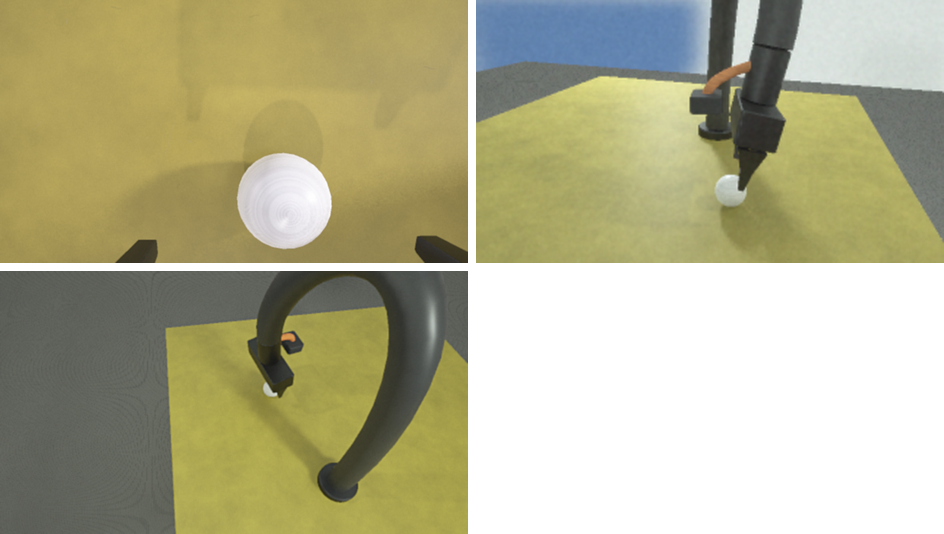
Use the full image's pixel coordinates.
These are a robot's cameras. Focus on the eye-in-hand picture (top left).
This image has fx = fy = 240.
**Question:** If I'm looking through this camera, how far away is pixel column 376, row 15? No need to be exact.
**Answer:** 15 cm, roughly.

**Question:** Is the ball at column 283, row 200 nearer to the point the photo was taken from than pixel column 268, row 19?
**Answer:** yes

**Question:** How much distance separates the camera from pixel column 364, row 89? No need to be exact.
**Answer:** It's 15 cm away.

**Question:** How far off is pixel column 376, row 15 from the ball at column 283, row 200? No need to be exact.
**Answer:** ~13 cm

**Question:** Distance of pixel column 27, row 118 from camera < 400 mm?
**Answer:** yes

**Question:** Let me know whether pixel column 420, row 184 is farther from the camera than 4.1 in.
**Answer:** yes

